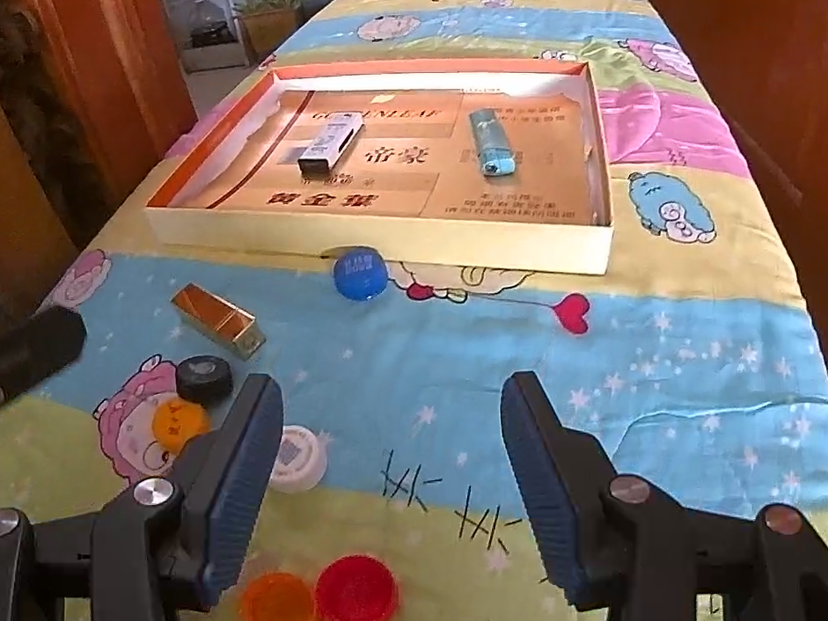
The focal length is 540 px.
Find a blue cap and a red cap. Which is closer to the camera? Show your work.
Blue cap: at (359, 272), depth ≈ 29.8 cm
Red cap: at (355, 594), depth ≈ 17.1 cm
Depths: 17.1 < 29.8
Closer to the camera: red cap
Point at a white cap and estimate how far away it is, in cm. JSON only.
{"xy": [301, 463], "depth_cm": 21.6}
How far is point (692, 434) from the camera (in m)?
0.207
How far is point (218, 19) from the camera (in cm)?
208.5
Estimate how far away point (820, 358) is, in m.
0.219
